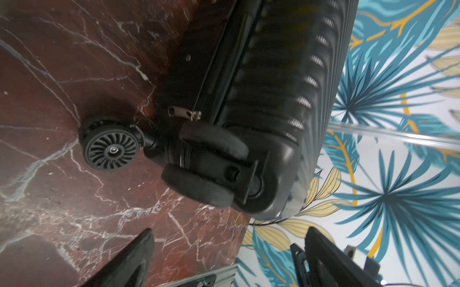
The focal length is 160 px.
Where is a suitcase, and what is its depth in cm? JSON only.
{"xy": [246, 96], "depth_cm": 16.0}
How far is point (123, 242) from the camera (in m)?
0.26
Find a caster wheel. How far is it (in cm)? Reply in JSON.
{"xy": [213, 138], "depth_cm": 10.2}
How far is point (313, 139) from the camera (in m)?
0.18
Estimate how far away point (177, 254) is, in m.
0.37
